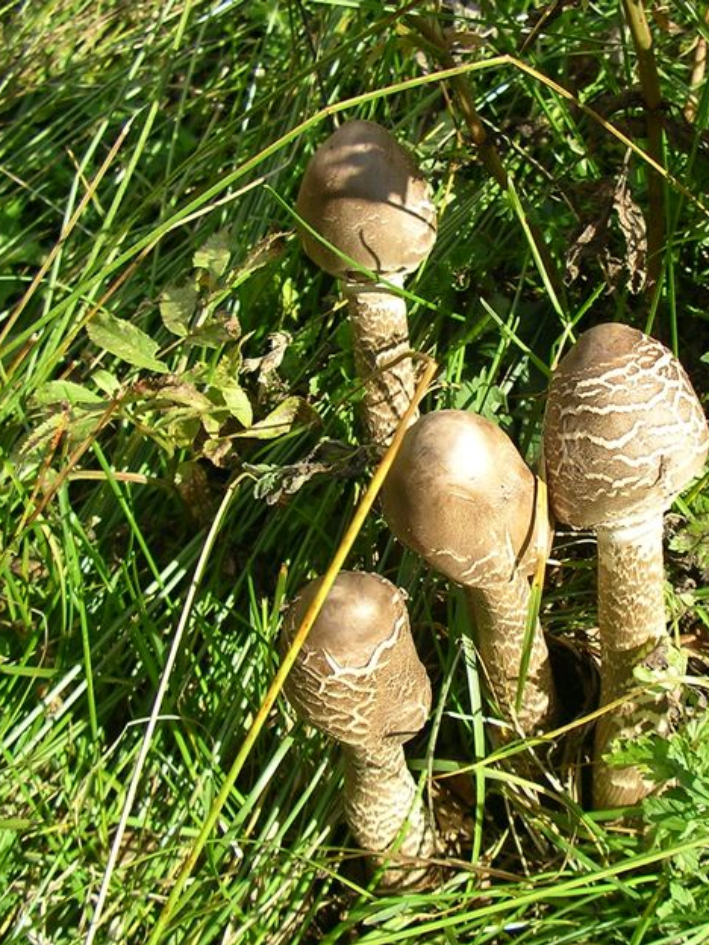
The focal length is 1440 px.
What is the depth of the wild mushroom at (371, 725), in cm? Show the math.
Endpoints: (335, 580), (421, 881)
True size ≈ 10.2 cm
Apparent size = sqrt((421 - 335)^2 + (881 - 580)^2) = 313 px
Distance = focal length * true size / apparent size = 1440 * 10.2 / 313 = 46.9 cm
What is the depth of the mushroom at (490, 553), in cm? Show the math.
Endpoints: (396, 456), (549, 715)
True size ≈ 10.6 cm
Apparent size = sqrt((549 - 396)^2 + (715 - 456)^2) = 301 px
Distance = focal length * true size / apparent size = 1440 * 10.6 / 301 = 50.7 cm
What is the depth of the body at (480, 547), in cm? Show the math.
Endpoints: (396, 456), (549, 715)
True size ≈ 10.6 cm
Apparent size = sqrt((549 - 396)^2 + (715 - 456)^2) = 301 px
Distance = focal length * true size / apparent size = 1440 * 10.6 / 301 = 50.7 cm
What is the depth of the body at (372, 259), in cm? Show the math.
Endpoints: (320, 143), (409, 404)
True size ≈ 11.1 cm
Apparent size = sqrt((409 - 320)^2 + (404 - 143)^2) = 276 px
Distance = focal length * true size / apparent size = 1440 * 11.1 / 276 = 57.9 cm
